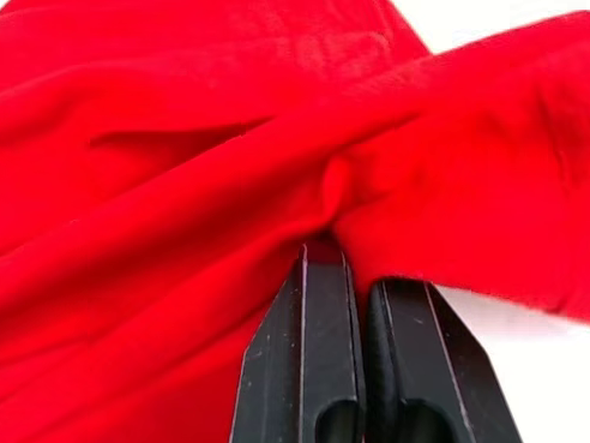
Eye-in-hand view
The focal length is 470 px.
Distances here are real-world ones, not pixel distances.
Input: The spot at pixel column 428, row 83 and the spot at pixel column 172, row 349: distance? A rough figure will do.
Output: 3 inches.
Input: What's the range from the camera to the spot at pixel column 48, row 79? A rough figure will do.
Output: 4 inches.
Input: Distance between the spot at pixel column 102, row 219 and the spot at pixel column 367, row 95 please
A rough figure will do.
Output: 2 inches.
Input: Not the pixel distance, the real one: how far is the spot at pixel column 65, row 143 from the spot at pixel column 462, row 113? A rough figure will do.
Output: 3 inches.
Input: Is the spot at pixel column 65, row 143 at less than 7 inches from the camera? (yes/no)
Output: Yes.
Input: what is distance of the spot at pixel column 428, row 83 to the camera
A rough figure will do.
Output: 3 inches.
